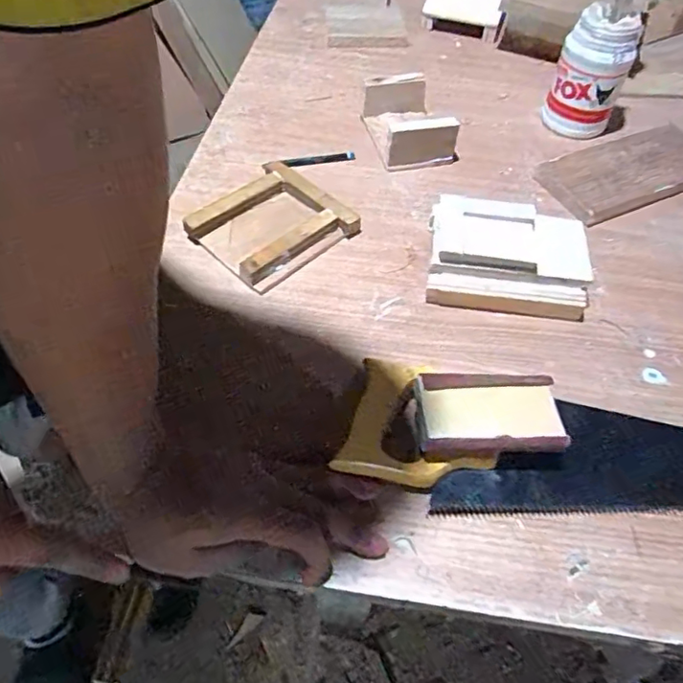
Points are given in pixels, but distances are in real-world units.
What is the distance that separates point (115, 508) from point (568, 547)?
295 mm

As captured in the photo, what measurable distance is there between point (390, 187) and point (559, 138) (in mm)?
227

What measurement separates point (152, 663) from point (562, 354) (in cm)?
85.8

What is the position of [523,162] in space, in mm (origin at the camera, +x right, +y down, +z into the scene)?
(205, -203, 633)

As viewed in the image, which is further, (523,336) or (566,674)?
(566,674)

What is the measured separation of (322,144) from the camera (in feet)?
2.15

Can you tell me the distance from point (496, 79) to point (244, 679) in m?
0.99

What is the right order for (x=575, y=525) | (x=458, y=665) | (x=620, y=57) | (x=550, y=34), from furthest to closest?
1. (x=458, y=665)
2. (x=550, y=34)
3. (x=620, y=57)
4. (x=575, y=525)

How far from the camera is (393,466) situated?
0.41m

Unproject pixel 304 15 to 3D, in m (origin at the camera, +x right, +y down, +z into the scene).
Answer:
(-0.056, -0.486, 0.829)

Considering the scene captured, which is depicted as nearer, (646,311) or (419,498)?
(419,498)

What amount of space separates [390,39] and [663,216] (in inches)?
17.64

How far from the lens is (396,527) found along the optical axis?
15.89 inches

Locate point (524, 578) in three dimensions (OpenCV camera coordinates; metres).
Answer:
(0.120, 0.154, 0.389)

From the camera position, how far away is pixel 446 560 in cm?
39.4

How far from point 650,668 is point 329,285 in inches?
35.97

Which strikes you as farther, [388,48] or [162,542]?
[388,48]

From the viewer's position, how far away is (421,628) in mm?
1015

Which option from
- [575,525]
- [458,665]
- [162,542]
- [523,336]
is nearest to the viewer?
[162,542]

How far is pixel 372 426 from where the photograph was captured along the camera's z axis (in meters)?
0.42

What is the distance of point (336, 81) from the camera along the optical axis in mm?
730

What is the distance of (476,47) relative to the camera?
2.599 feet

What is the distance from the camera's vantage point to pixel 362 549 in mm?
396
